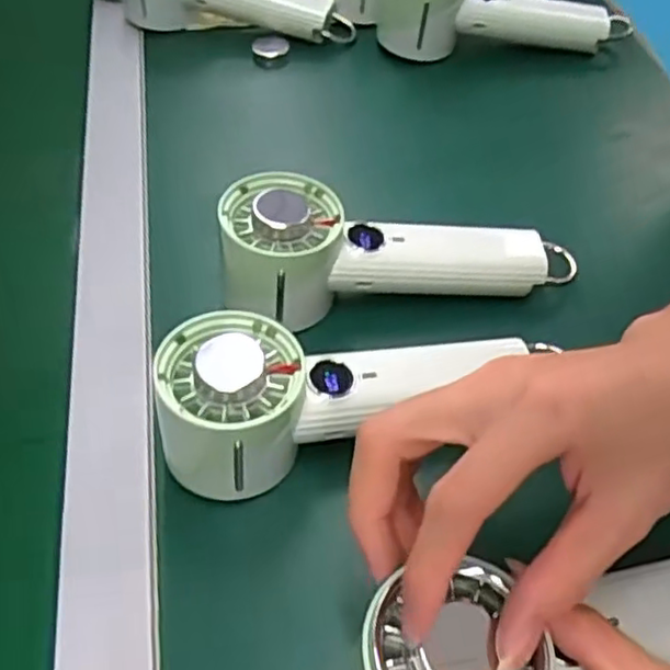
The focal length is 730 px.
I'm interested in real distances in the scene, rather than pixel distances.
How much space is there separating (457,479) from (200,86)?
0.418 metres

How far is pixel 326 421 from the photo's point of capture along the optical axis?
1.048 feet

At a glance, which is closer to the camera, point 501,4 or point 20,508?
point 501,4

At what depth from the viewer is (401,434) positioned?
23.9 cm

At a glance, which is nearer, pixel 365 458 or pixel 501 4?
pixel 365 458

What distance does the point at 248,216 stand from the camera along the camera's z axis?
0.370 m

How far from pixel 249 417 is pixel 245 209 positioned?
12.4cm

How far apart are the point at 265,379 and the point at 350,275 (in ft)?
0.309

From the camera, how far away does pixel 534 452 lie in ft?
0.726

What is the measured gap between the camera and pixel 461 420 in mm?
237

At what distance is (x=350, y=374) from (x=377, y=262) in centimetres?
7.6

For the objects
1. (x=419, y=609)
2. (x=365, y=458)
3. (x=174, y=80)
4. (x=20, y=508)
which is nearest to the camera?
(x=419, y=609)

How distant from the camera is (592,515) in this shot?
9.01 inches

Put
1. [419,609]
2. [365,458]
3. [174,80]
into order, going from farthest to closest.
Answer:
[174,80] > [365,458] > [419,609]

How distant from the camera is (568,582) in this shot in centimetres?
22.2

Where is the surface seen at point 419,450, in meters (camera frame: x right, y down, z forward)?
(0.029, 0.039, 0.241)

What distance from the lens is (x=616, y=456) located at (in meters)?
0.231

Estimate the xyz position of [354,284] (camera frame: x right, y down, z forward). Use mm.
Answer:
(12, -26, 383)

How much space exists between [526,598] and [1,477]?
68.3 centimetres

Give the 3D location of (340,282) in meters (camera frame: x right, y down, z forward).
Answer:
(0.005, -0.027, 0.383)

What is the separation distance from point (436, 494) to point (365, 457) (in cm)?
2.9

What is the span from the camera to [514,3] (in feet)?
1.837
